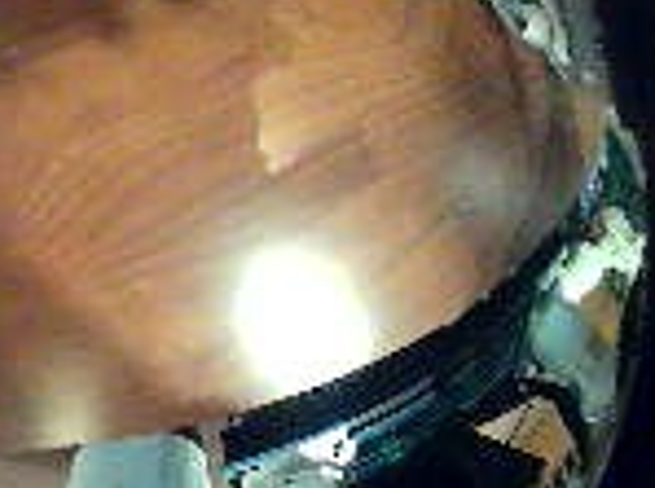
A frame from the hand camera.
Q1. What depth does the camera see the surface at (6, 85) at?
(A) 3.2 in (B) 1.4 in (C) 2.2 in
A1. (A) 3.2 in

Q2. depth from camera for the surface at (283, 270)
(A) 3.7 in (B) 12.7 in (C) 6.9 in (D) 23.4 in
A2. (C) 6.9 in

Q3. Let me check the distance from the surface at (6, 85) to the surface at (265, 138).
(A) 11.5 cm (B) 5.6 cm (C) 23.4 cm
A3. (A) 11.5 cm

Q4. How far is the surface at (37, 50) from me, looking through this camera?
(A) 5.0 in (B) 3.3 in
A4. (B) 3.3 in

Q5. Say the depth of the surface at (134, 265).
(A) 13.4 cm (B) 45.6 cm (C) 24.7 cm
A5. (A) 13.4 cm

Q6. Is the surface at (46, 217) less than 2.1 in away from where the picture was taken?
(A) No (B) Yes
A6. (A) No

